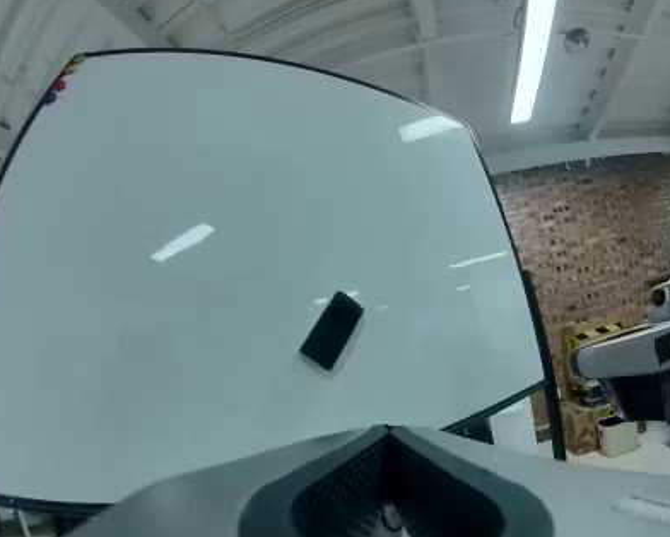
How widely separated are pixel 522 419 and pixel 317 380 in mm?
1570

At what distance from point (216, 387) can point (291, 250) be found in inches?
9.05

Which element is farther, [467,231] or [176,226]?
[467,231]

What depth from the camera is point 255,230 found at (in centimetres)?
41.7

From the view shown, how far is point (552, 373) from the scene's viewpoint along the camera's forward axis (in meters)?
0.50

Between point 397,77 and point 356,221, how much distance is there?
6.904 feet

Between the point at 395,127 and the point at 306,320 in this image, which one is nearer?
the point at 306,320

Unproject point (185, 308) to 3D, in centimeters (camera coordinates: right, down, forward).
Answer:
(-20.8, 5.0, 34.3)

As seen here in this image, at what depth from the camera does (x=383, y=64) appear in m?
1.78

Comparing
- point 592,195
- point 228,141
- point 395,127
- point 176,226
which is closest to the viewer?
point 176,226

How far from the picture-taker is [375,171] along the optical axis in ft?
1.82

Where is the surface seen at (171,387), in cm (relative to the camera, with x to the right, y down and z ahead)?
(-22.0, 14.6, 29.9)

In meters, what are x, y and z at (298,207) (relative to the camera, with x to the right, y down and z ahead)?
(-0.065, -0.106, 0.457)

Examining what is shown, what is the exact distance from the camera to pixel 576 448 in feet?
3.22

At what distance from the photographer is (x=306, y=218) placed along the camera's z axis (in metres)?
0.46

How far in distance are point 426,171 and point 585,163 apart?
270.1cm

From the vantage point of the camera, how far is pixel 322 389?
35.4 centimetres

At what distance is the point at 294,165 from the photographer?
49.1cm

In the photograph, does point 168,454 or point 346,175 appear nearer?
point 168,454

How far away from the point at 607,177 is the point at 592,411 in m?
2.29

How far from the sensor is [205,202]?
40.8 cm

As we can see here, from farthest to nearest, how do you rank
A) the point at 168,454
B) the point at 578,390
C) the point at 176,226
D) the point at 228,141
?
the point at 578,390, the point at 228,141, the point at 176,226, the point at 168,454

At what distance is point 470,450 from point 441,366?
0.41 meters
